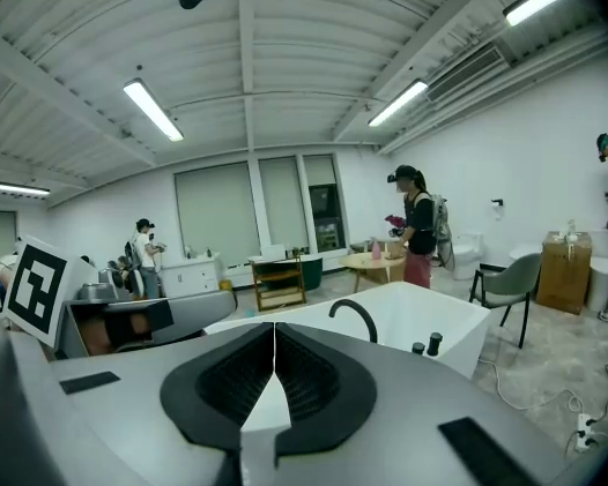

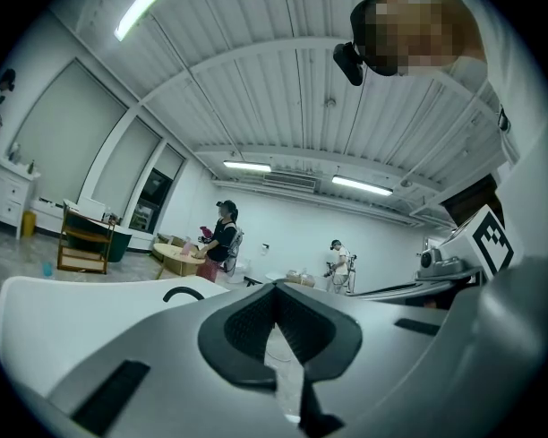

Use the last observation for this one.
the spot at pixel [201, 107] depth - 177 centimeters
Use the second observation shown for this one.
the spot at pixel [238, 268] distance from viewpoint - 291 centimeters
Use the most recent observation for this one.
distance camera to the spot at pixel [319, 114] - 151 centimeters
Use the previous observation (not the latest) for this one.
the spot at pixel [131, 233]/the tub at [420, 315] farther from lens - the spot at pixel [131, 233]
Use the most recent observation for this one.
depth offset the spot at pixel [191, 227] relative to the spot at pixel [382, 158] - 172 centimeters
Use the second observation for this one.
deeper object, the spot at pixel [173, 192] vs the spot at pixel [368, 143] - the spot at pixel [173, 192]
